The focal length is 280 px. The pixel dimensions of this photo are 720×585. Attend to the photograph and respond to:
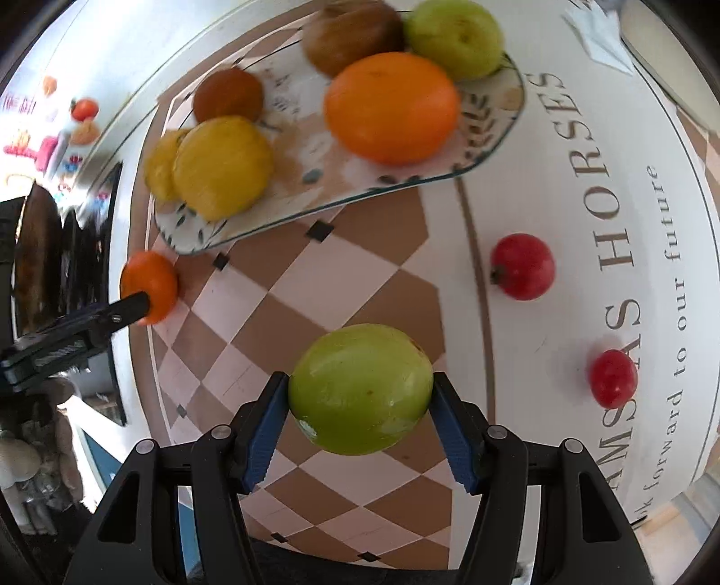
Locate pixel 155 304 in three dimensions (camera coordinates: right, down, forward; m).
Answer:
(-0.152, -0.001, 0.169)

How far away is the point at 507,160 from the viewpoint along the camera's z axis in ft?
0.40

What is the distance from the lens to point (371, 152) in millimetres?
109

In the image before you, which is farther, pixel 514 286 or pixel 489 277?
pixel 489 277

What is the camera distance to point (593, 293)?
0.355ft

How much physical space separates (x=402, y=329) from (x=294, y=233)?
0.280 ft

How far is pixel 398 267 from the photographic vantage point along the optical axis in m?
0.14

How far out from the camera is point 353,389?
0.287 ft

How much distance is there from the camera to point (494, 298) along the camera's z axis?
12.7 cm

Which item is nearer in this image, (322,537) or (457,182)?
(457,182)

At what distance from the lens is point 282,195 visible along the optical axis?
154mm

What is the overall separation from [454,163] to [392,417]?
0.361 feet

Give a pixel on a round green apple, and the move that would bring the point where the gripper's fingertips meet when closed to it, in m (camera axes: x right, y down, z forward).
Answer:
(360, 389), offset (0.000, -0.009, -0.042)

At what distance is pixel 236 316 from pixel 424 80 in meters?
0.18

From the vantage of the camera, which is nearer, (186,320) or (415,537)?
(415,537)

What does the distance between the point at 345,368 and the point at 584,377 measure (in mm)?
130

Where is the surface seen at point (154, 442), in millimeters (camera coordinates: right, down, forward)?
(-63, 42, 60)

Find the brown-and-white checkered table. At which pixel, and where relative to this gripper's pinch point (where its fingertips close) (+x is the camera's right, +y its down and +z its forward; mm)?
(288,315), offset (-43, -30, 34)

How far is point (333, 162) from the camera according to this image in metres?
0.14
